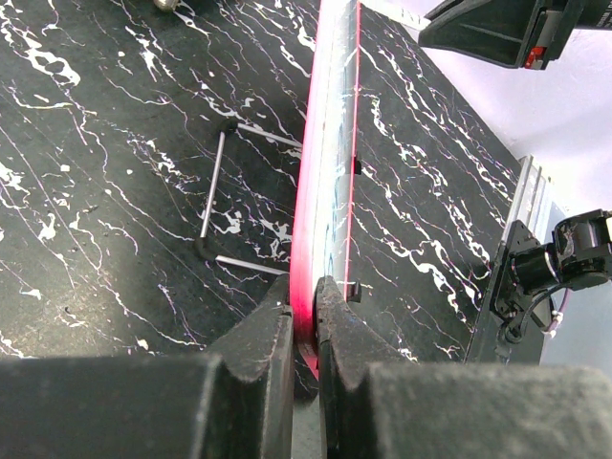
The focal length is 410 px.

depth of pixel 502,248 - 63.0 centimeters
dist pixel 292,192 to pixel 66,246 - 22.2 centimeters
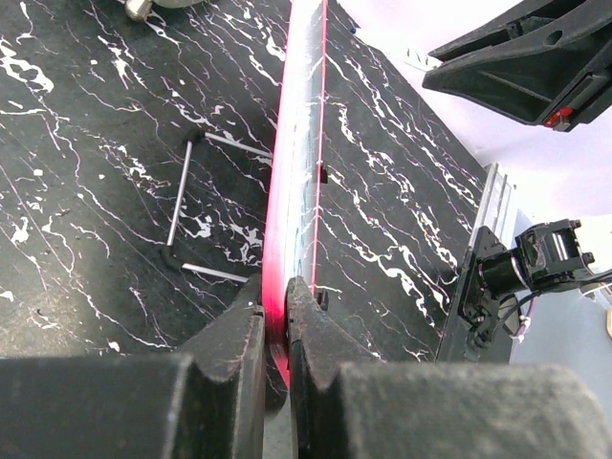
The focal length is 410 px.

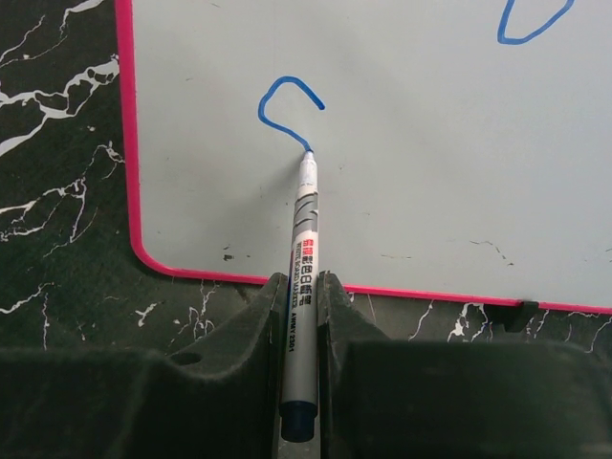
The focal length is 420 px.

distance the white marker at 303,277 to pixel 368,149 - 9.0 centimeters
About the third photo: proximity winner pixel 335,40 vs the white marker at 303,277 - the white marker at 303,277
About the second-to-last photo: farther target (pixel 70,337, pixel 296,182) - pixel 70,337
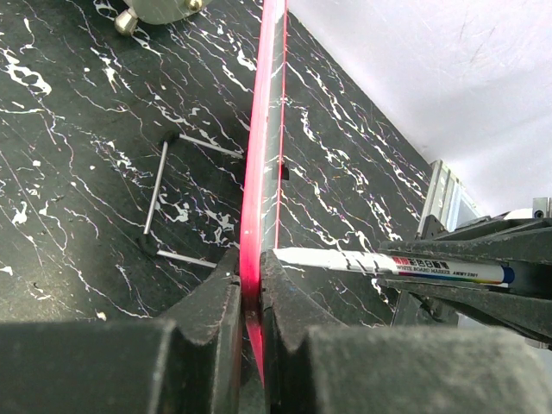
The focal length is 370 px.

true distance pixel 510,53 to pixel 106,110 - 67.6 centimeters
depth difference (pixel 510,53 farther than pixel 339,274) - 16.3 centimeters
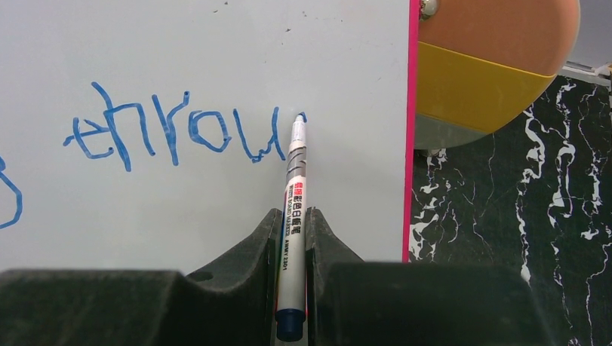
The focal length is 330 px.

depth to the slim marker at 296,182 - 15.2 centimeters
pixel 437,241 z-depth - 36.1 centimeters
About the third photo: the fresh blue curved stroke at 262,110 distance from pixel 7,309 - 19.0 centimeters
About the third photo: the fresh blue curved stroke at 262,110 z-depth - 18.7 centimeters
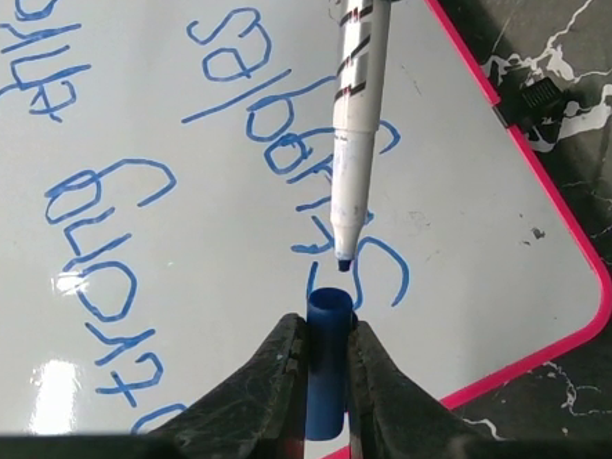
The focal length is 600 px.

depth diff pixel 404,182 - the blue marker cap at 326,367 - 14.7 centimeters
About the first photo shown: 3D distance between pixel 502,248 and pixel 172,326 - 51.0 centimeters
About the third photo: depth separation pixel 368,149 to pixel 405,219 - 3.2 centimeters
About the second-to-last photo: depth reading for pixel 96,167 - 19.4 centimeters
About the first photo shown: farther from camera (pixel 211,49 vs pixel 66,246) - pixel 211,49
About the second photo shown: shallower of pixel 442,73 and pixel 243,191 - pixel 442,73
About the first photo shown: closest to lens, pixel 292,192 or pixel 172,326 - pixel 172,326
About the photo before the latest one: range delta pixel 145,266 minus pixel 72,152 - 5.1 centimeters
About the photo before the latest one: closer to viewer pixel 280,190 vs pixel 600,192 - pixel 280,190
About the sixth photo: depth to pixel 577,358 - 30.9 centimeters
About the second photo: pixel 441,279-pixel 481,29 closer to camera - pixel 481,29
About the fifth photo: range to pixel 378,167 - 22.1 centimeters
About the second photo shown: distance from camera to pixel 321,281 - 45.5 centimeters
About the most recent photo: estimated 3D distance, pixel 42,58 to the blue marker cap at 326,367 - 26.2 centimeters
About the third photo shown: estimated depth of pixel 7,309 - 24.4 centimeters
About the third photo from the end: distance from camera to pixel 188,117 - 46.4 centimeters
